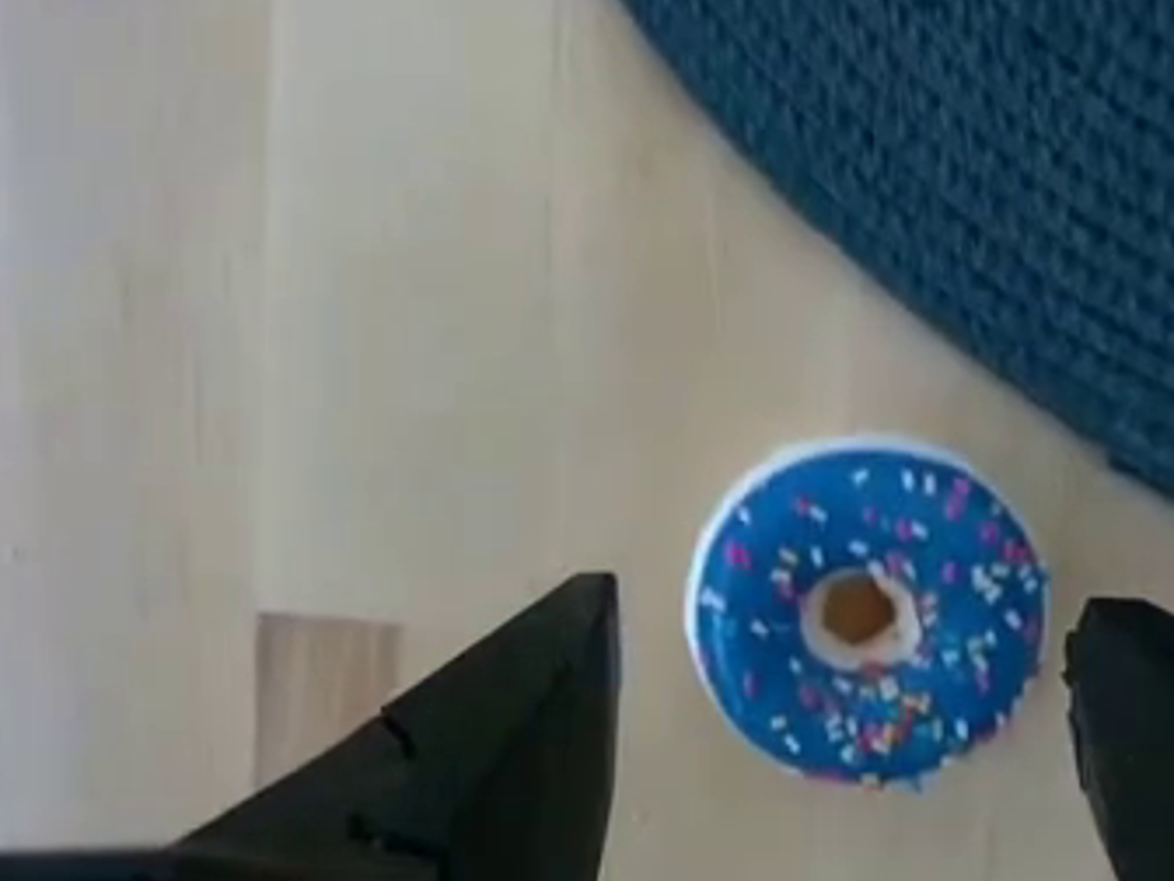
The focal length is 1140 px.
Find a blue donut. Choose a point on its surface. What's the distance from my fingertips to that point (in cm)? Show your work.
Where the fingertips would meet: pixel (859, 633), depth: about 11.0 cm
Blue donut: pixel (857, 508), depth: about 14.6 cm
Ahead = object depth - fingertip depth = 14.6 - 11.0 = 3.6 cm
Right of the fingertips: about 0.3 cm
Down from the fingertips: about -1.0 cm
Total distance = sqrt(ahead^2 + right^2 + down^2) = sqrt(3.6^2 + 0.3^2 + (-1.0)^2) = 3.7 cm
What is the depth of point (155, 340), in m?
0.168
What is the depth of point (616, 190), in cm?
16.0
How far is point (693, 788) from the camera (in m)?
0.170
